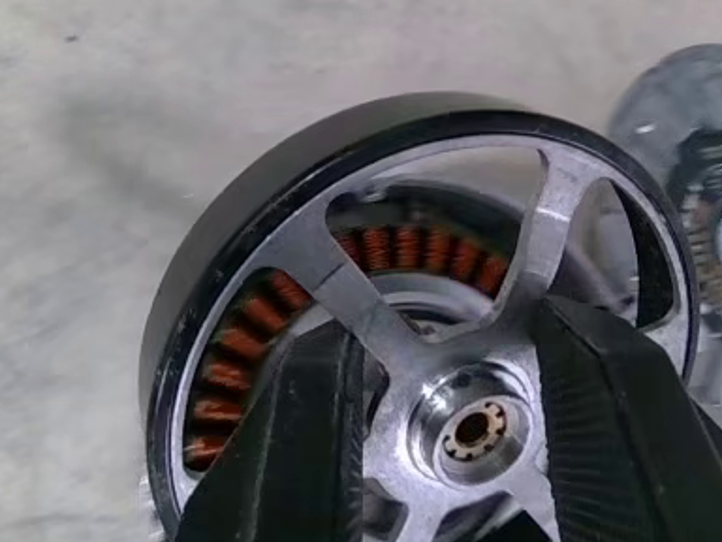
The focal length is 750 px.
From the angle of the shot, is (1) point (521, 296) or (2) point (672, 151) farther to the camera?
(2) point (672, 151)

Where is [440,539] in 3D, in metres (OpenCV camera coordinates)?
(0.012, 0.040, 0.109)

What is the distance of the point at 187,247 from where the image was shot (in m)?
0.09

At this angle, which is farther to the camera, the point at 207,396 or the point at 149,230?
the point at 149,230

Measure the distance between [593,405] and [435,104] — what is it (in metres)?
0.04

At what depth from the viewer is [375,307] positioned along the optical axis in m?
0.09

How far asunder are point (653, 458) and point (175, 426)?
54 millimetres

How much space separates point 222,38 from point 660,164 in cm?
10.1

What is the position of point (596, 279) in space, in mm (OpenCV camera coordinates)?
(36, 1, 111)

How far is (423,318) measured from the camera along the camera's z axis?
10.4cm

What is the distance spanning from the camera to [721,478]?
6.4cm

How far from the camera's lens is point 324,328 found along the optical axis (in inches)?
3.40

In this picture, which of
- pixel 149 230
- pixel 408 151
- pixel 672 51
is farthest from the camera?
pixel 672 51

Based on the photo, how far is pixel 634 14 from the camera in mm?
188

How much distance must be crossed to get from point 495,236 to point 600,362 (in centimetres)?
3.6

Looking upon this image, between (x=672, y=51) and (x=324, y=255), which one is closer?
(x=324, y=255)

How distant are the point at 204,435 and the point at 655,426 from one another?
5.4 cm

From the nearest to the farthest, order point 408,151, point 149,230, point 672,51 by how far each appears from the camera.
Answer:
point 408,151 < point 149,230 < point 672,51

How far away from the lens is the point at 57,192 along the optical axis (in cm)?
13.7

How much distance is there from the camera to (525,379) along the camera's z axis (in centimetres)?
10.2

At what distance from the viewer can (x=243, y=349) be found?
0.302 ft

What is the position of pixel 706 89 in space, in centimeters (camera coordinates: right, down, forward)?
(8.2, -4.3, 17.5)

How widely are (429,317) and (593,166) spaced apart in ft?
0.10
